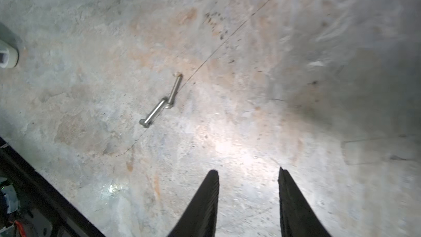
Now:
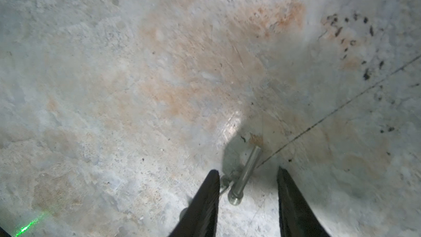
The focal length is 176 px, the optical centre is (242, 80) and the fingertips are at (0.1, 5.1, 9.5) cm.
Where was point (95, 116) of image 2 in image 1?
[102, 73]
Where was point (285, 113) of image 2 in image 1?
[191, 59]
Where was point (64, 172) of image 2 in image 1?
[79, 111]
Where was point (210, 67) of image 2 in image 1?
[160, 40]
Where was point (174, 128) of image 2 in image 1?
[141, 74]
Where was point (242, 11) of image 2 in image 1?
[173, 13]
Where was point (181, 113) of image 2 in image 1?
[146, 65]
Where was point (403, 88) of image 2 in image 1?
[235, 41]
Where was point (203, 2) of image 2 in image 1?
[158, 11]
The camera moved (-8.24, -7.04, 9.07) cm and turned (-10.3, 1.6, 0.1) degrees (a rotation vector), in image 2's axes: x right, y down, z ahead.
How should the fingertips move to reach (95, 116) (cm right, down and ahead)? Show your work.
In image 1: (102, 73)
Lens distortion: small
Corrected for the turn = (102, 73) rotated by (10.3, -1.6, -0.1) degrees = (90, 40)
Parallax in y = 40 - 116 = -76 px
Pixels from centre = 40 - 80 = -40 px
Depth = (focal length × move down - pixels from centre × move ahead) / parallax = (176 × (-7.04) - (-40) × 9.07) / (-76) = (-1239.04 - (-362.8)) / (-76) = -876.24 / (-76) = 11.5 cm
Right of the camera ≈ -9.6 cm
Down from the camera ≈ 2.2 cm
From the fingertips = (right, down, depth) - fingertips = (-9.6, 2.2, 11.5) - (0.1, 5.1, 9.5) = (-9.7, -2.9, 2.0) cm
Would closing now pinch that exact spot? no
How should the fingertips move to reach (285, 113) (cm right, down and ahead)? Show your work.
In image 1: (191, 59)
Lens distortion: small
Corrected for the turn = (191, 59) rotated by (10.3, -1.6, -0.1) degrees = (183, 26)
Parallax in x = 183 - 285 = -102 px
Pixels from centre = 183 - 242 = -59 px
Depth = (focal length × move right - pixels from centre × move ahead) / parallax = (176 × (-8.24) - (-59) × 9.07) / (-102) = (-1450.24 - (-535.13)) / (-102) = -915.11 / (-102) = 9.0 cm
Right of the camera = (x - centre x) × depth / focal length = (285 - 242) × 9.0 / 176 = 2.2 cm
Down from the camera = (y - centre y) × depth / focal length = (113 - 80) × 9.0 / 176 = 1.7 cm
From the fingertips = (right, down, depth) - fingertips = (2.2, 1.7, 9.0) - (0.1, 5.1, 9.5) = (2.1, -3.4, -0.5) cm
Would closing now pinch that exact spot? no
